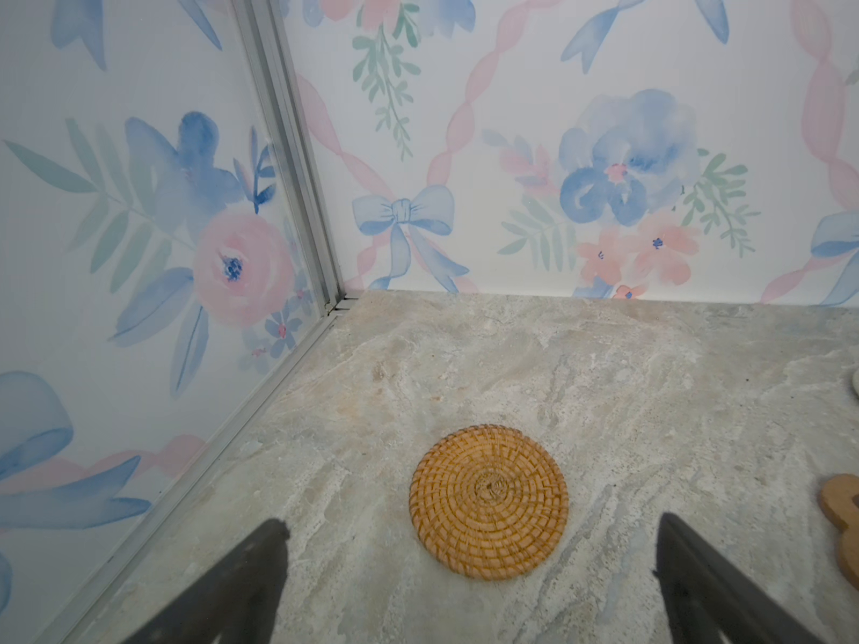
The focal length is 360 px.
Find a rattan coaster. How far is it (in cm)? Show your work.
Location: (489, 502)
Edge pixels: (433, 447), (544, 558)
Apparent size = √((544 − 433)² + (558 − 447)²) = 157 px
Physical size ≈ 10.2 cm
Distance = focal length × physical size ÷ apparent size = 360 × 10.2 ÷ 157 = 23.4 cm
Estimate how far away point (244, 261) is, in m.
0.395
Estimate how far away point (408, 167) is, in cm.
44.8
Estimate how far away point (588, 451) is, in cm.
27.0
